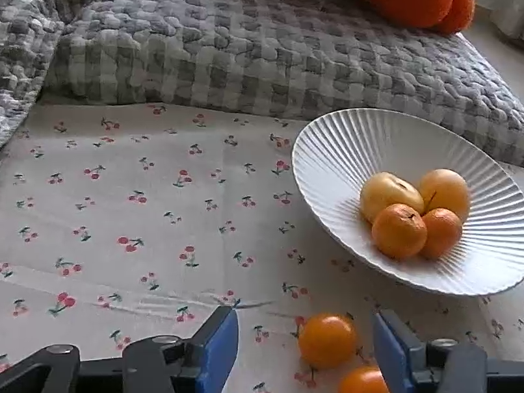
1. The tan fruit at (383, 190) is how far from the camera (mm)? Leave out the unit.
355
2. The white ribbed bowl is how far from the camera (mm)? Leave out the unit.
411
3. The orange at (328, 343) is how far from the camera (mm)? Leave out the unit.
277
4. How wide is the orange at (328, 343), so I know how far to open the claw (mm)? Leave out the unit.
34
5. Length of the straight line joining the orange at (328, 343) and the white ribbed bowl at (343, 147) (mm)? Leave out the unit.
189
